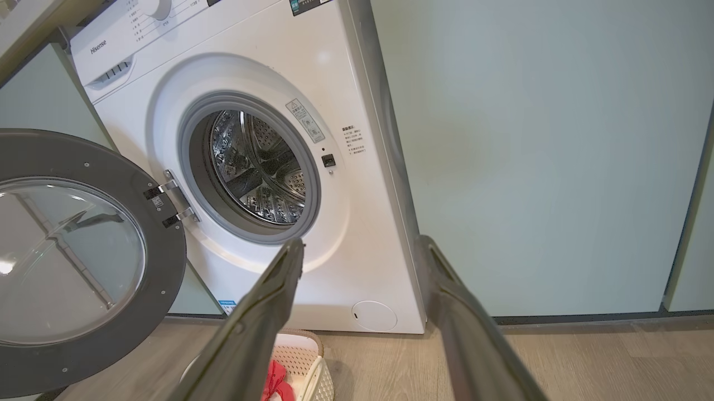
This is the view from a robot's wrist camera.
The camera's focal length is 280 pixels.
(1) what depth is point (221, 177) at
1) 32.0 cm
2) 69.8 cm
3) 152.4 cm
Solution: 2) 69.8 cm
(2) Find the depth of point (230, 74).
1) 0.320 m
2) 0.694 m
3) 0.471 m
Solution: 3) 0.471 m
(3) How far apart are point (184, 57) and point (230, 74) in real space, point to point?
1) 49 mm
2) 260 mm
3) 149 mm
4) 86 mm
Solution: 4) 86 mm
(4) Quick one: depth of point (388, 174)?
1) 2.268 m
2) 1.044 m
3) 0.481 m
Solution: 3) 0.481 m
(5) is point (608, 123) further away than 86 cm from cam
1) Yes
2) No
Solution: 2) No
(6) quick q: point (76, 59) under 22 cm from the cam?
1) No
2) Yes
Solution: 1) No
